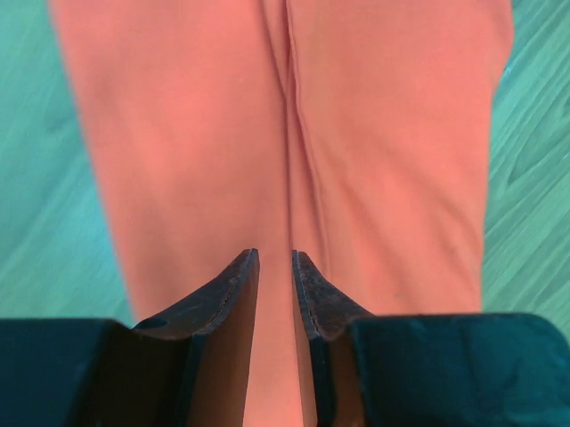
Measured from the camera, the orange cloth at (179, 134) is 6.7 inches away.
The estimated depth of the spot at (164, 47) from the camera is 6.2 inches.
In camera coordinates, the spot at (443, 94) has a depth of 6.9 inches.
